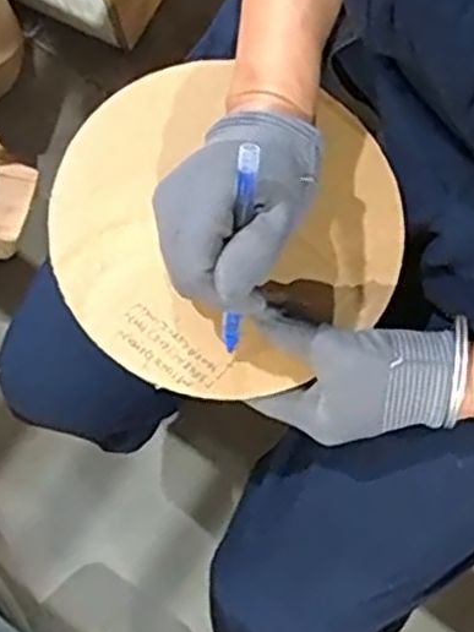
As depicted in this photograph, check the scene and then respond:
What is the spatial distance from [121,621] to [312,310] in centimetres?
67.0

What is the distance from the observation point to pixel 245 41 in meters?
0.429

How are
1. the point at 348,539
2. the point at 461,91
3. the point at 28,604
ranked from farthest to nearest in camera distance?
the point at 28,604 > the point at 348,539 > the point at 461,91

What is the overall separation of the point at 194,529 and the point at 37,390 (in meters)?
0.503

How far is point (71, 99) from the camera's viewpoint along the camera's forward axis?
1.084 meters

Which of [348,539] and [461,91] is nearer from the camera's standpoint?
[461,91]

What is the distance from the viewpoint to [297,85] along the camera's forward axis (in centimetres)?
41.5

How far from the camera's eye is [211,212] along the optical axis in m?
0.370

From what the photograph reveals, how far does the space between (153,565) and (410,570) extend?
1.854ft

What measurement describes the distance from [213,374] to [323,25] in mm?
194

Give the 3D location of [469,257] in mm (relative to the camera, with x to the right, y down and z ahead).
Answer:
(132, -34, 460)

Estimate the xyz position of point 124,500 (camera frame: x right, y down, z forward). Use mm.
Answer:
(-134, 217, 995)

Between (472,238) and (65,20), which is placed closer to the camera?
(472,238)

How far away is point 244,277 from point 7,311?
2.300 feet

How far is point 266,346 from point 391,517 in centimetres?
12.7

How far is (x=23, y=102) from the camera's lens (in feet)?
3.739

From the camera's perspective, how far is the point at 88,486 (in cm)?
100.4

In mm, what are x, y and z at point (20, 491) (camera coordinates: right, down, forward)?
(-260, 208, 1002)

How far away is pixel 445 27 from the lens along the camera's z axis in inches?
11.89

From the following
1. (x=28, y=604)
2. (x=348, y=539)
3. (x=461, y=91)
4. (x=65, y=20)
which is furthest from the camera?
(x=65, y=20)

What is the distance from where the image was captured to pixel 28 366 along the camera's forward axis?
52.0cm

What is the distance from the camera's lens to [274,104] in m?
0.412
